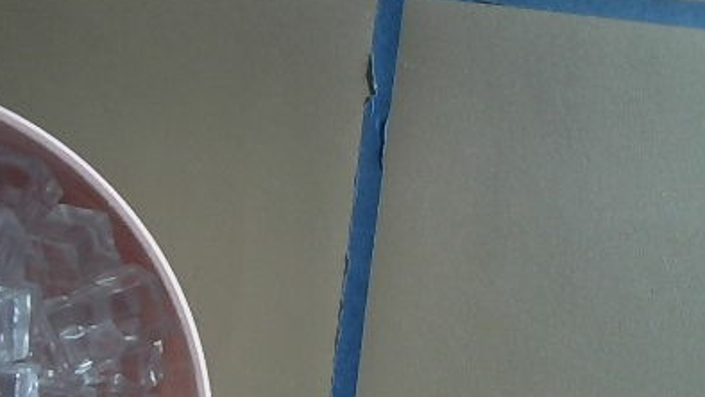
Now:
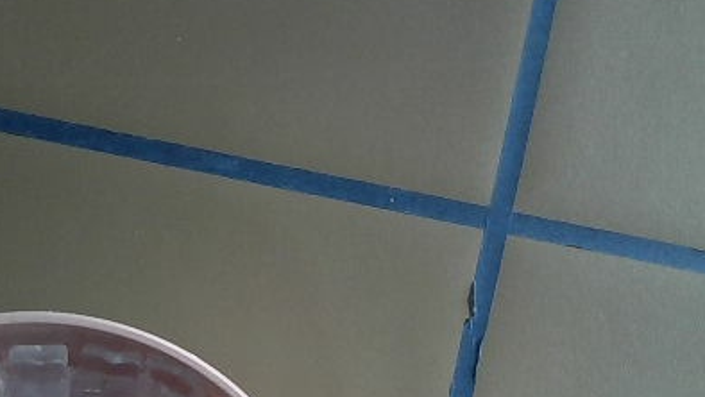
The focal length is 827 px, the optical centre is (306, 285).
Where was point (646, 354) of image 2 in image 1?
[574, 121]
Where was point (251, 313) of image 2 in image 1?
[122, 112]
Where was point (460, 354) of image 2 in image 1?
[363, 139]
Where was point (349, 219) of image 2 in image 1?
out of view
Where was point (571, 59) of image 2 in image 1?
out of view
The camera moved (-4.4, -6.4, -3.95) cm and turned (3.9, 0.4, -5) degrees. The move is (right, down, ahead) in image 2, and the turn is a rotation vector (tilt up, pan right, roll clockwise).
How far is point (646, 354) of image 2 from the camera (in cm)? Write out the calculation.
Same point in image 1: (574, 121)
Lens distortion: small
Without the rotation = (574, 121) rotated by (-3.9, -0.4, 5) degrees = (576, 202)
Parallax in y = 202 - 354 = -152 px
Pixels from centre = 202 - 285 = -83 px
Depth = (focal length · move down - pixels from centre · move ahead) / parallax = (827 · (-6.4) - (-83) · (-3.95)) / (-152) = (-5292.8 - 327.85) / (-152) = -5620.65 / (-152) = 37.0 cm
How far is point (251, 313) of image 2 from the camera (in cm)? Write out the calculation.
Same point in image 1: (122, 112)
Lens distortion: small
Without the rotation = (122, 112) rotated by (-3.9, -0.4, 5) degrees = (131, 154)
Parallax in y = 154 - 313 = -159 px
Pixels from centre = 154 - 285 = -131 px
Depth = (focal length · move down - pixels from centre · move ahead) / parallax = (827 · (-6.4) - (-131) · (-3.95)) / (-159) = (-5292.8 - 517.45) / (-159) = -5810.25 / (-159) = 36.5 cm
